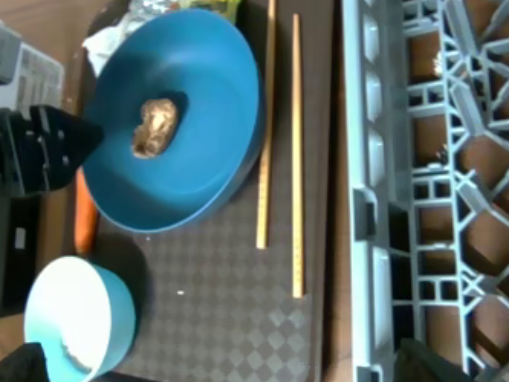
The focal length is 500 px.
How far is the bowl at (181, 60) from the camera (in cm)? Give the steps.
True span ≈ 19.4 cm
Edges: (169, 228), (180, 11)
Span in the image = sqrt((180 - 169)^2 + (228 - 11)^2) = 217 px
Distance = focal length * true span / span in the image = 500 * 19.4 / 217 = 44.7 cm
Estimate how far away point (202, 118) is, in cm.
46.4
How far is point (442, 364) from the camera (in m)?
0.077
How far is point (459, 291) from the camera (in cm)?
31.1
